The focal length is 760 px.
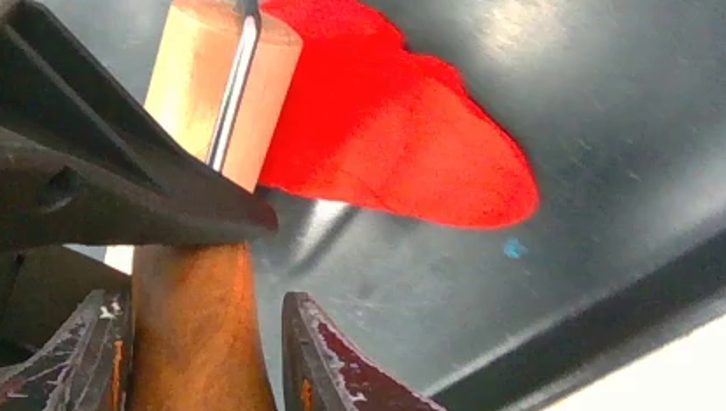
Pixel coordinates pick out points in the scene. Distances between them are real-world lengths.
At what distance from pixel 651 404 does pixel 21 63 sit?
0.21m

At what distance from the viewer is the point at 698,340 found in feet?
0.78

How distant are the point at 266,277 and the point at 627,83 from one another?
0.443ft

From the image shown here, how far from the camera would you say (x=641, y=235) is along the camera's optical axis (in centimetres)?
23.8

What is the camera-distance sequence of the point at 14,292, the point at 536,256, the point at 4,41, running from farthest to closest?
1. the point at 536,256
2. the point at 14,292
3. the point at 4,41

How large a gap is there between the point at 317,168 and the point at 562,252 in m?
0.08

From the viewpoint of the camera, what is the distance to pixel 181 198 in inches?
5.92

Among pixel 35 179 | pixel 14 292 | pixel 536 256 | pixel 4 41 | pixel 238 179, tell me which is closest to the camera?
pixel 35 179

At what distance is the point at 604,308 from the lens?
24.3 cm

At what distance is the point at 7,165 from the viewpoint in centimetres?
9.5

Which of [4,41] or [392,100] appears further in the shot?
[392,100]

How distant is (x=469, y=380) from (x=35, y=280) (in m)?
0.15

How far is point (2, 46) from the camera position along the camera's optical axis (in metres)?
0.13

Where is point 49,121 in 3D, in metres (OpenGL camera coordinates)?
(-0.061, 0.016, -0.140)

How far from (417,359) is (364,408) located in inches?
7.14

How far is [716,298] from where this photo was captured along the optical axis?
0.708 ft

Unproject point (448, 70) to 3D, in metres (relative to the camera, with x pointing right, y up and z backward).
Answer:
(0.026, 0.042, -0.244)

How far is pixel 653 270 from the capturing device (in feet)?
0.78

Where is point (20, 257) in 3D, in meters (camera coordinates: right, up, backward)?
(-0.077, -0.012, -0.160)

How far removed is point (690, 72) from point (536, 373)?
0.10m

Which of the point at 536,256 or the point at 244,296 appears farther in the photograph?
the point at 536,256

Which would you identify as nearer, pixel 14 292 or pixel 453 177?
pixel 14 292

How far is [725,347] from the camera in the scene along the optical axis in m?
0.24
